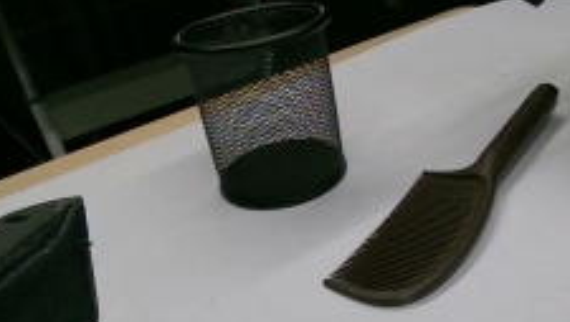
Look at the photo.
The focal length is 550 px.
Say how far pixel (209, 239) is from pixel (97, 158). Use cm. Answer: 19.4
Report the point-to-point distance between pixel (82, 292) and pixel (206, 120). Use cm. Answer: 24.2
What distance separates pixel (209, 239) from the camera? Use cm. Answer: 30.7
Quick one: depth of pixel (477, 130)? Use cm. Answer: 37.0
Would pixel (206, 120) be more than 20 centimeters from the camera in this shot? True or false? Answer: True.
